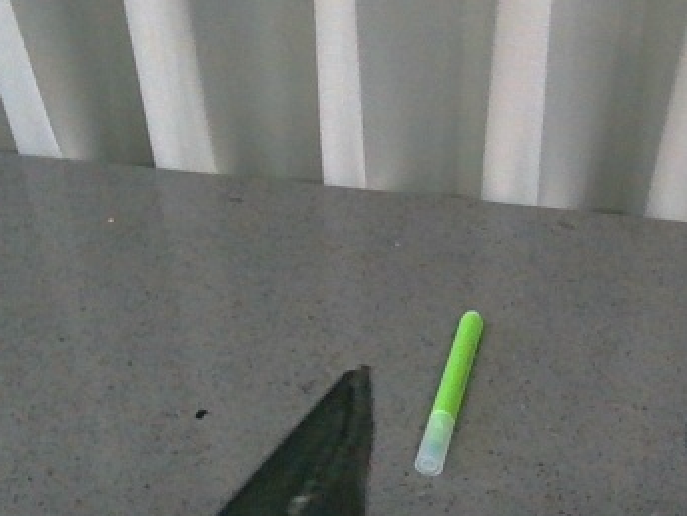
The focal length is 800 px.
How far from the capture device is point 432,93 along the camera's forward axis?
2.210 feet

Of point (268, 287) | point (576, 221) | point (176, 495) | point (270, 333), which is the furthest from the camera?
point (576, 221)

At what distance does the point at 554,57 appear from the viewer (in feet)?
1.92

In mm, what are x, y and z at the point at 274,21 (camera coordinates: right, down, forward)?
(-57, -199, 678)

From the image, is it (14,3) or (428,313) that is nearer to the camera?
(428,313)

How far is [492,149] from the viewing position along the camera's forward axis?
0.67m

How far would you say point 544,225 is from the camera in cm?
64.8

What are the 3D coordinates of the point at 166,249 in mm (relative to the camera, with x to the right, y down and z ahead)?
(-134, -7, 638)

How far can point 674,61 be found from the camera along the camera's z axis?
0.60 m

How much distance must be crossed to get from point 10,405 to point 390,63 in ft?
1.19

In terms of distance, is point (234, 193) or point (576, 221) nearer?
point (576, 221)

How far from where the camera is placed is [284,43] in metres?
0.69

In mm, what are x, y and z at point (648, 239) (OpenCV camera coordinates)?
(248, -15, 625)

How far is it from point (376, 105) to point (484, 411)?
11.35 inches

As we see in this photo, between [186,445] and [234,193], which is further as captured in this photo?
[234,193]

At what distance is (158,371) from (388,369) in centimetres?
14.3

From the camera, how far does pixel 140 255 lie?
631 mm

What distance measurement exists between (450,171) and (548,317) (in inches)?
8.62

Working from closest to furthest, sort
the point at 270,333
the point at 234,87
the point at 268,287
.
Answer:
the point at 270,333
the point at 268,287
the point at 234,87

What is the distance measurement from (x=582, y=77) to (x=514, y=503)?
0.34 metres

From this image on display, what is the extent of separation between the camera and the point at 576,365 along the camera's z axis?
50.4 cm

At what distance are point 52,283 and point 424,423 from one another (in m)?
0.30

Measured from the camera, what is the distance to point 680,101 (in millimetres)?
604
